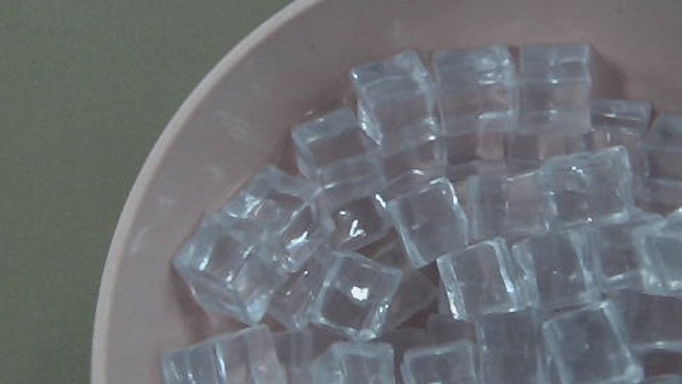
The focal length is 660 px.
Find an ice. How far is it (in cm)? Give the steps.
Location: (596, 362)
Edges: (555, 363), (626, 338)
Size in pixels = √((626 − 555)² + (363 − 338)²) = 75 px
Real size ≈ 2.1 cm
Distance from the camera = focal length × real size ÷ size in pixels = 660 × 2.1 ÷ 75 = 18.5 cm
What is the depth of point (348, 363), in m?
0.191
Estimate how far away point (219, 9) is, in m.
0.273
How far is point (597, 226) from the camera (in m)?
0.193
